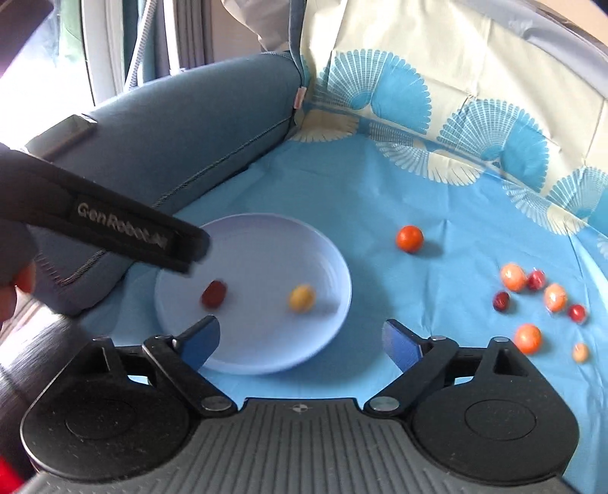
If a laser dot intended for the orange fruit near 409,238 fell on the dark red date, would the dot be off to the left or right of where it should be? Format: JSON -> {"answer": "left"}
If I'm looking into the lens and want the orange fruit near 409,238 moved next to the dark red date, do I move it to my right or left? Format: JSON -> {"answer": "right"}
